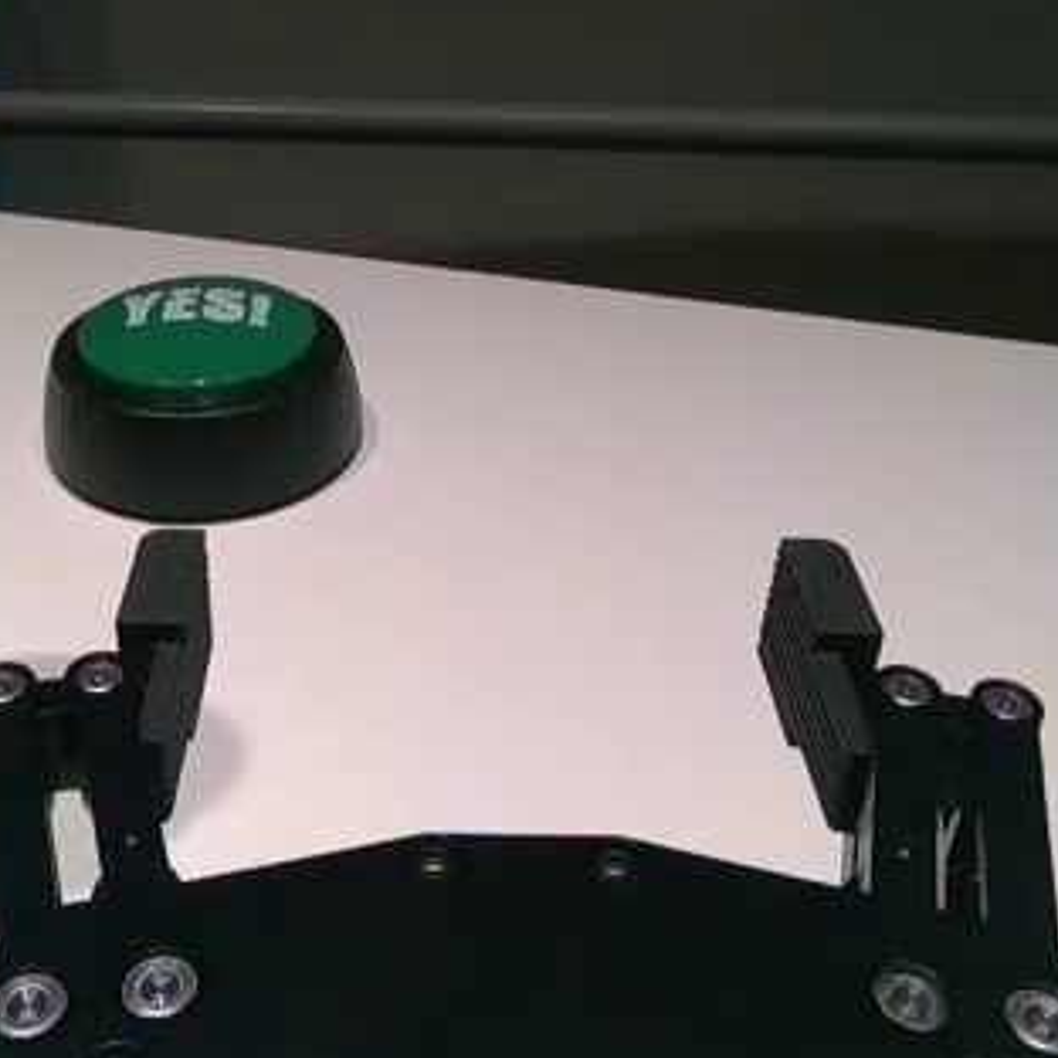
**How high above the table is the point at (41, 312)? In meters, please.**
0.000 m

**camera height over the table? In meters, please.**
0.201 m

